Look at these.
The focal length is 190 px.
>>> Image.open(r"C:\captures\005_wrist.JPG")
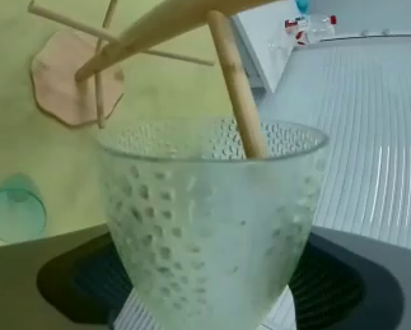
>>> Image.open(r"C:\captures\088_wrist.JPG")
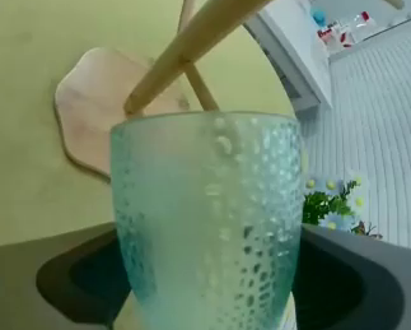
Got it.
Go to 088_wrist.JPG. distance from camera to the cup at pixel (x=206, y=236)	5.9 cm
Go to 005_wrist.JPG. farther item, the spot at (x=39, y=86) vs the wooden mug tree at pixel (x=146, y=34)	the spot at (x=39, y=86)
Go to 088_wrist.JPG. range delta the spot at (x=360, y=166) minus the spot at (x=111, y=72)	26.5 cm
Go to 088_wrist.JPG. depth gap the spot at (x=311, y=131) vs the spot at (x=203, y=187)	57.2 cm
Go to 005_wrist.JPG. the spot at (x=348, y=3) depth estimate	71.0 cm
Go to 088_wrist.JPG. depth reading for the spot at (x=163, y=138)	5.5 cm
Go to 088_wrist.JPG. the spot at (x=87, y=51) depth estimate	15.3 cm
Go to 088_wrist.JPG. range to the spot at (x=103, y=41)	17.1 cm
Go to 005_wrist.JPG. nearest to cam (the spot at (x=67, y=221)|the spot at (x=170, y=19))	the spot at (x=170, y=19)
